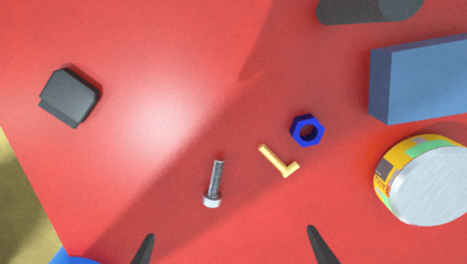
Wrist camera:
Q1. gripper pushed 18 centimeters where it points... still short of the nut? Yes or no?
A1. no

Q2. What is the projected distance from the fingertips to the bolt along the approach direction (cm)?
A2. 11.1 centimeters

Q3. How far in the gripper's pointing direction does the cylinder at (365, 11) lie beyond the fingertips (cm)?
A3. 4.5 centimeters

Q4. Work out how much the end effector should move sideways and vertically to point at the plug. Answer in cm.
A4. 13.0 centimeters left, 3.9 centimeters up

